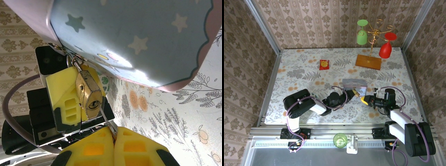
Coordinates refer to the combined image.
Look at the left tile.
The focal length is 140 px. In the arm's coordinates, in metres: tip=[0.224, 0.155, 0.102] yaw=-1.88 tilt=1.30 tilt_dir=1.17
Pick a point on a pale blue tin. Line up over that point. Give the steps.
Pale blue tin: pixel (138, 38)
Spot straight below the gripper: (216, 112)
Gap right in the image ≈ 0.030 m (measured in the arm's xy plane; from this camera angle, the point appears left of the landing spot)
Gap up in the image ≈ 0.064 m
Image right, in the arm's axes = (cos(yaw), sin(yaw)) = (cos(-1.88), sin(-1.88)) = (-0.304, -0.953)
Image up, in the arm's axes = (-sin(yaw), cos(yaw)) = (0.953, -0.304)
Move = gap right × image right + gap up × image up = 0.030 × (-0.304, -0.953) + 0.064 × (0.953, -0.304) = (0.052, -0.048) m
New position = tip + move = (0.224, 0.155) + (0.052, -0.048) = (0.276, 0.107) m
Length of the move = √(0.052² + (-0.048)²) = 0.071 m
Lined up to begin with (within 0.02 m)? 0.071 ≥ 0.02, so no
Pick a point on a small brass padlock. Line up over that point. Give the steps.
Small brass padlock: pixel (88, 90)
Spot straight below the gripper: (216, 112)
Gap right in the image ≈ -0.015 m
Gap up in the image ≈ 0.029 m
Image right, in the arm's axes = (cos(yaw), sin(yaw)) = (cos(-1.88), sin(-1.88)) = (-0.304, -0.953)
Image up, in the arm's axes = (-sin(yaw), cos(yaw)) = (0.953, -0.304)
Move = gap right × image right + gap up × image up = -0.015 × (-0.304, -0.953) + 0.029 × (0.953, -0.304) = (0.032, 0.005) m
New position = tip + move = (0.224, 0.155) + (0.032, 0.005) = (0.256, 0.160) m
Length of the move = √(0.032² + 0.005²) = 0.032 m
Lined up to begin with (within 0.02 m)? 0.032 ≥ 0.02, so no
